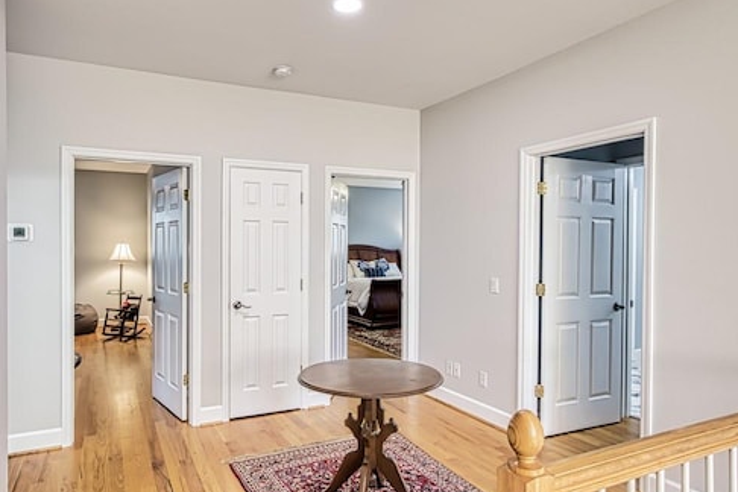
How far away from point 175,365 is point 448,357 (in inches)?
89.0

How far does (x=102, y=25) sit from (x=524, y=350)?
133 inches

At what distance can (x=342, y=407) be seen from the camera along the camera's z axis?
4.17 metres

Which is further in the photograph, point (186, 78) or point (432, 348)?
point (432, 348)

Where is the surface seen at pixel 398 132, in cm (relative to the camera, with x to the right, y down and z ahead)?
(26, -101, 460)

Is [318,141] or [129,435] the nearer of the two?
[129,435]

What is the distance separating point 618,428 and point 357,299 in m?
4.71

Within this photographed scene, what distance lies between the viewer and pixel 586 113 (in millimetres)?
3188

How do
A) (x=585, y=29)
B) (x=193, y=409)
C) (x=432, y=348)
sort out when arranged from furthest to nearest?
(x=432, y=348) → (x=193, y=409) → (x=585, y=29)

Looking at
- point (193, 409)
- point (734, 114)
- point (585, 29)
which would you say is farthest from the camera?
point (193, 409)

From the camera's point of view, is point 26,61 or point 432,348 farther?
point 432,348

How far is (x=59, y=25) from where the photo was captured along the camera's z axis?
9.33 ft

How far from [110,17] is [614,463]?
311 centimetres

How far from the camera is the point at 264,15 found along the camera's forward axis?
9.16ft

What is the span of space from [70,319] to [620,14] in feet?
12.6

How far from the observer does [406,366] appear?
9.19ft

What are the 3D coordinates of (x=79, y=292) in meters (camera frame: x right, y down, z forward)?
(-4.55, 0.73, 7.70)

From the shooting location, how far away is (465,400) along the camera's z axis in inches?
160

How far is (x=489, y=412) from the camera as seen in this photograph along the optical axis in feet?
12.6

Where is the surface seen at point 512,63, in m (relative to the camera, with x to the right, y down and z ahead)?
(0.97, -1.24, 3.52)

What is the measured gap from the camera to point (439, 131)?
4.45m

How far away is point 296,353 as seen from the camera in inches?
162

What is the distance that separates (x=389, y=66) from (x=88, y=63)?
2046 mm
